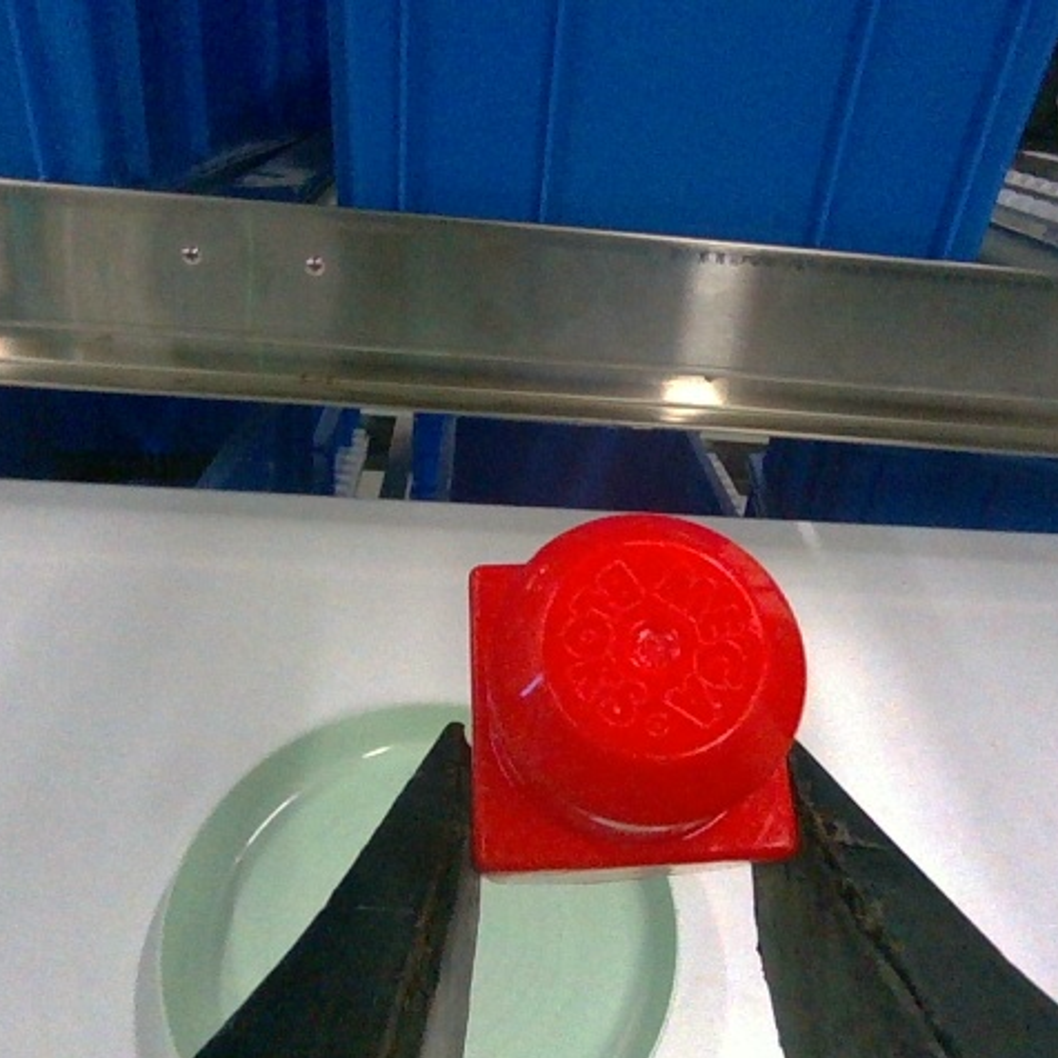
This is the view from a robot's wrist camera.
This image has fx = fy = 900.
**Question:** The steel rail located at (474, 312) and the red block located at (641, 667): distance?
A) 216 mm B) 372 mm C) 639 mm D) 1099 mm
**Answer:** B

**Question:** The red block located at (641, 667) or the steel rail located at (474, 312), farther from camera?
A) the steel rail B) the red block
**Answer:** A

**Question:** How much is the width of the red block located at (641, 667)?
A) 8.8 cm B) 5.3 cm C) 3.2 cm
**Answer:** C

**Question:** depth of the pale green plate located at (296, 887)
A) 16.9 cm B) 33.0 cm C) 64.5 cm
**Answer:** B

